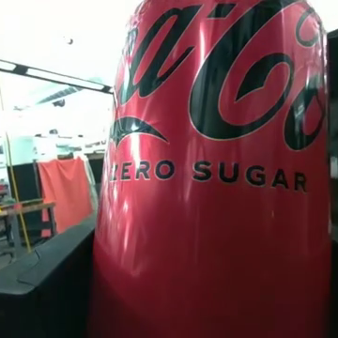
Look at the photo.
(1) Tool frame: the can at [212, 161]'s up/down offset from the tool axis? I need it in inches.
Solution: 1.4 up
(2) Let me know the depth of the can at [212, 161]. I need it in inches. Just the number.
Solution: 2.6
